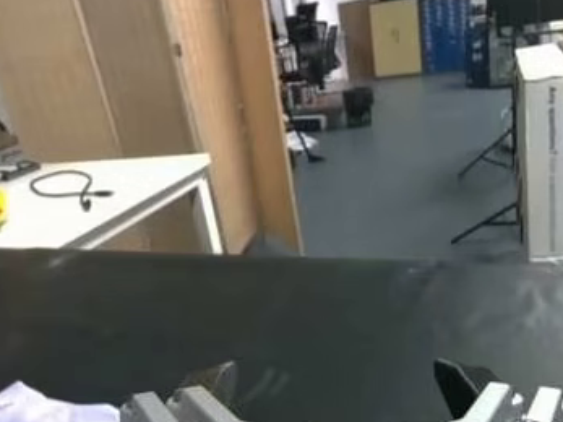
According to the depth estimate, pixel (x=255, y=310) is 0.59 m from the camera.
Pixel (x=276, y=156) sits 2.40 m from the camera.
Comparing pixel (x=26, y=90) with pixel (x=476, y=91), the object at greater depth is pixel (x=476, y=91).
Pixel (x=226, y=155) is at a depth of 2.41 m.
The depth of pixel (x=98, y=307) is 0.66 m.
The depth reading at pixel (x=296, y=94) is 5.69 m.
